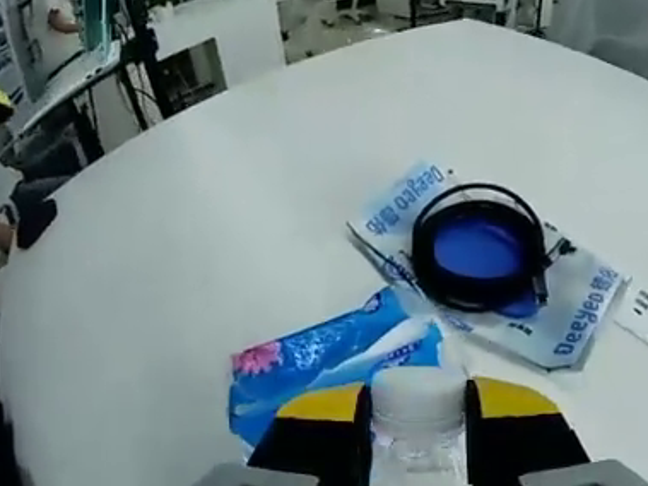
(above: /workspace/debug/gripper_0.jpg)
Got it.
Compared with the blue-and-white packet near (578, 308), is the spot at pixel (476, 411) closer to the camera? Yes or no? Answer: Yes.
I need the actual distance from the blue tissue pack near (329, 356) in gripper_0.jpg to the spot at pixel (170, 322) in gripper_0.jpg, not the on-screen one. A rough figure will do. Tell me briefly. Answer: Roughly 7 in.
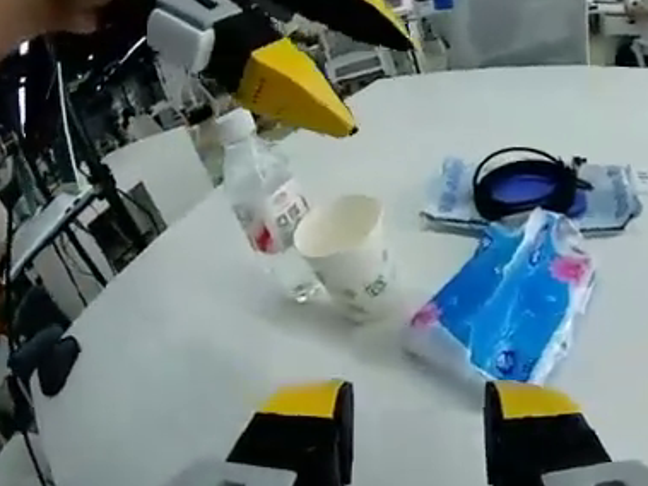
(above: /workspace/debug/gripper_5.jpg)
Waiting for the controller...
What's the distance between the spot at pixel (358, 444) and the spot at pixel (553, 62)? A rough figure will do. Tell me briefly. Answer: roughly 40 in
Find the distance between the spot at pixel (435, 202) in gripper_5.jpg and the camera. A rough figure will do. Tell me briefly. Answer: Somewhere near 14 in.
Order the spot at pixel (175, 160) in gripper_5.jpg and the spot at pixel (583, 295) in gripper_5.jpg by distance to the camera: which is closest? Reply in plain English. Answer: The spot at pixel (583, 295) in gripper_5.jpg, by the look of it.
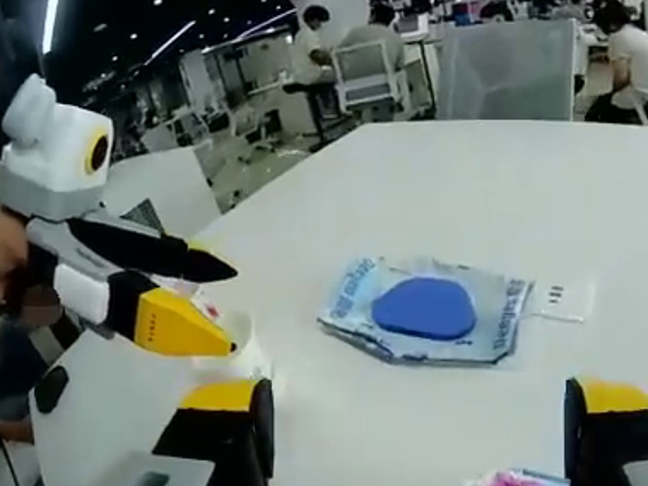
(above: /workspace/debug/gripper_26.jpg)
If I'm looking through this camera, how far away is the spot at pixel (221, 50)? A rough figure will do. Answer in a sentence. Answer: I'd estimate 200 in.
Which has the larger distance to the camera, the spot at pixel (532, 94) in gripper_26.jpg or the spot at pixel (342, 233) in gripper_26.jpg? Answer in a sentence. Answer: I think the spot at pixel (532, 94) in gripper_26.jpg.
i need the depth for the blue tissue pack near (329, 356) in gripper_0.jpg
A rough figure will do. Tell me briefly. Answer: Roughly 9 in.
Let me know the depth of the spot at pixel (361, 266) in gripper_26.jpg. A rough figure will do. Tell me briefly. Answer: Around 18 in.
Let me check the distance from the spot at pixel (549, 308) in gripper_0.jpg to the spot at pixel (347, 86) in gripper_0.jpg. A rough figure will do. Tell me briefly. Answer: Somewhere around 19 in.
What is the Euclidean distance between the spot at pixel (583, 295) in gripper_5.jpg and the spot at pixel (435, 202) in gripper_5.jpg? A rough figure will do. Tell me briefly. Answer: About 7 in apart.
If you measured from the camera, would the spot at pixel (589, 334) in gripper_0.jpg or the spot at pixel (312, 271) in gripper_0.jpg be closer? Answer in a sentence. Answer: Pretty sure it's the spot at pixel (589, 334) in gripper_0.jpg.
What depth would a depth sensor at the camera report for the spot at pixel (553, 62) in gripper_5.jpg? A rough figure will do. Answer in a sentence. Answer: That's 30 in.
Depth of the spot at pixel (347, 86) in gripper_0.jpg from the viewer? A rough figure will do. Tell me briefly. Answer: Maybe 22 in.
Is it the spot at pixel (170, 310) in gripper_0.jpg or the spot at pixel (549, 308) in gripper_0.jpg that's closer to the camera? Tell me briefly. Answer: The spot at pixel (549, 308) in gripper_0.jpg.
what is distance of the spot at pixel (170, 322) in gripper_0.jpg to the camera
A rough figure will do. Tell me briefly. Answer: About 12 in from the camera.
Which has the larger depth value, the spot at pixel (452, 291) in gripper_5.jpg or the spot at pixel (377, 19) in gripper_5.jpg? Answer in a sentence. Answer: The spot at pixel (452, 291) in gripper_5.jpg lies farther out.
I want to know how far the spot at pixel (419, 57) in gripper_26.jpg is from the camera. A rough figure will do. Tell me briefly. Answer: 124 in from the camera.
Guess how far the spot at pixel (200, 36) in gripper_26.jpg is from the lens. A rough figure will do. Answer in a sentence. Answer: It's about 199 in away.
